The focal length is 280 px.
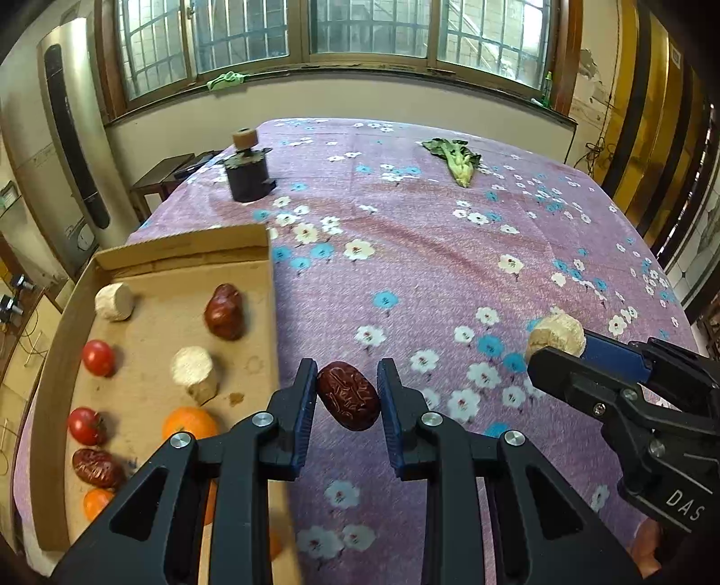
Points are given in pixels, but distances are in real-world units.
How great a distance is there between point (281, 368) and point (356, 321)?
0.221ft

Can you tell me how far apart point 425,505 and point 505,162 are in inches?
23.45

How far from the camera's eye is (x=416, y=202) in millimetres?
328

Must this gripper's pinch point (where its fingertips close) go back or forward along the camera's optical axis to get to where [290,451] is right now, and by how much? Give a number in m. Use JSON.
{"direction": "back", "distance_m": 0.061}

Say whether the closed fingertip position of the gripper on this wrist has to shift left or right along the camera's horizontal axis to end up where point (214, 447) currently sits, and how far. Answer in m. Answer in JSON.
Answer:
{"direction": "left", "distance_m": 0.040}

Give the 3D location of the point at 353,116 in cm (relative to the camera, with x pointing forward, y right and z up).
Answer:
(109.8, 3.3, 82.7)

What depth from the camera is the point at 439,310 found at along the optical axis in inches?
8.67

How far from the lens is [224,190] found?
0.351 meters

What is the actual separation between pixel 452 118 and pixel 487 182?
3.043 ft

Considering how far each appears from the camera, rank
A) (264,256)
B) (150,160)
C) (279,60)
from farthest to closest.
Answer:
1. (150,160)
2. (279,60)
3. (264,256)

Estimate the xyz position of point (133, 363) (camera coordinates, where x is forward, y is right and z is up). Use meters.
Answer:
(0.171, -0.172, -0.055)

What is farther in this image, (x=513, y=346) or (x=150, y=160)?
(x=150, y=160)

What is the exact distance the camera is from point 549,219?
1.070 feet

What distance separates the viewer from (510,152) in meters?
0.506

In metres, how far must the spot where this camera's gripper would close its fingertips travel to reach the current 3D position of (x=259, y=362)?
0.085

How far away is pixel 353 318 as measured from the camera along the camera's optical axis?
21.5 centimetres

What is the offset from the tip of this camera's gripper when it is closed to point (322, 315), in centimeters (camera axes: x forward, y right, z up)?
(8.7, -1.9, 1.9)

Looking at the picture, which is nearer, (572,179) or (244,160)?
(244,160)

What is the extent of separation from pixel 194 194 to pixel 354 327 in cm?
30.7

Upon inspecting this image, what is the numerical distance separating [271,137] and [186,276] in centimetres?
41.4

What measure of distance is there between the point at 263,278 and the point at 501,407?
221 millimetres

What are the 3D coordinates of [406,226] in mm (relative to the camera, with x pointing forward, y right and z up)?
(288, 65, 74)

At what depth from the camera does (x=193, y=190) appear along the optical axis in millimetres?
343

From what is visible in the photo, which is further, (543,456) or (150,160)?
(150,160)

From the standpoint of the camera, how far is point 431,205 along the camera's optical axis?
0.324m

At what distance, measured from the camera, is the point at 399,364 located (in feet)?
0.623

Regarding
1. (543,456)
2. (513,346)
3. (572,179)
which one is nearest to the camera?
(543,456)
